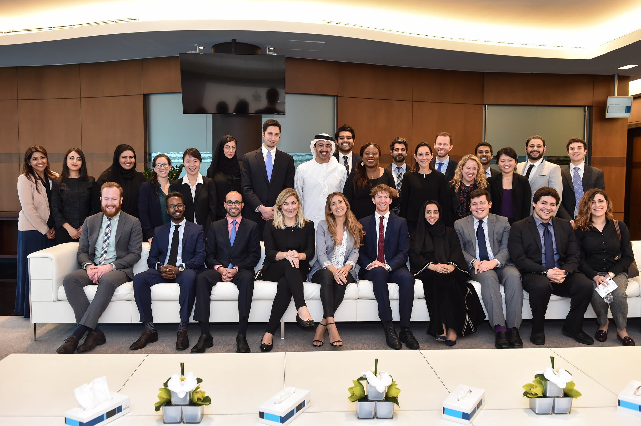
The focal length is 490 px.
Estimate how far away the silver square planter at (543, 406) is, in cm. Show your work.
Edge pixels: (529, 405), (553, 405)
True size ≈ 10.5 cm
Apparent size = 553 - 529 = 24 px
Depth = focal length · true size / apparent size = 490 · 10.5 / 24 = 214.4 cm
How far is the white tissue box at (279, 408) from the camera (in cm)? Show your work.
Edge pixels: (261, 423), (308, 390)
True size ≈ 24.4 cm
Apparent size = √((308 - 261)² + (423 - 390)²) = 57 px
Depth = focal length · true size / apparent size = 490 · 24.4 / 57 = 209.8 cm
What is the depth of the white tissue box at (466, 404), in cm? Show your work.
Edge pixels: (442, 403), (484, 403)
True size ≈ 18.3 cm
Apparent size = 484 - 442 = 42 px
Depth = focal length · true size / apparent size = 490 · 18.3 / 42 = 213.5 cm
